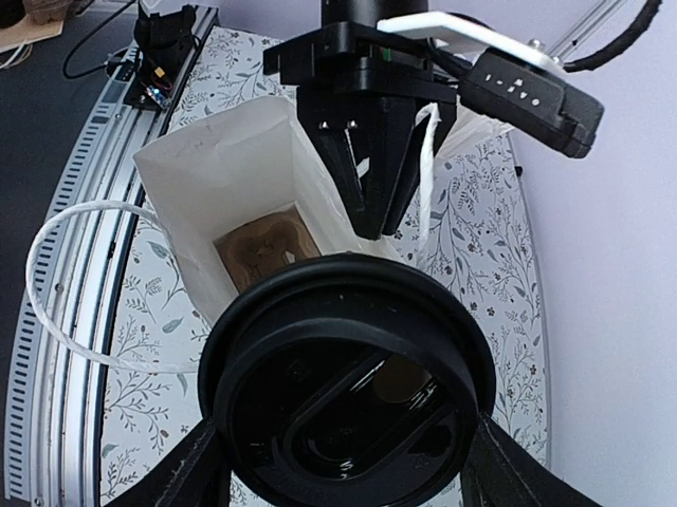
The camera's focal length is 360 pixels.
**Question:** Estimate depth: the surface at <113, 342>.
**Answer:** 36.4 centimeters

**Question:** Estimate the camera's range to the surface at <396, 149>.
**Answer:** 15.7 centimeters

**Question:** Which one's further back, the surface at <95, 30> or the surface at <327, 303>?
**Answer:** the surface at <95, 30>

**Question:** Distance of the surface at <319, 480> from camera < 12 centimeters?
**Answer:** yes

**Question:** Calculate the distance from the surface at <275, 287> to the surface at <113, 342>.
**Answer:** 38.7 centimeters

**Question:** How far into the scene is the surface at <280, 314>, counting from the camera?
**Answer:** 8.5 centimeters

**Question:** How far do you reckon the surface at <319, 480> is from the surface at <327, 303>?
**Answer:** 5.3 centimeters

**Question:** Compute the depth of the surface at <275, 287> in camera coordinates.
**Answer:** 9.1 centimeters

